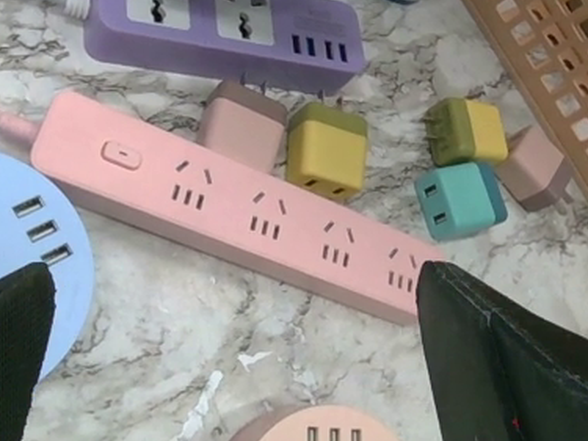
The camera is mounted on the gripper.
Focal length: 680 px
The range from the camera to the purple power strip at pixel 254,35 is 37.4 centimetres.
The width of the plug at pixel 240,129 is 4.5 centimetres.
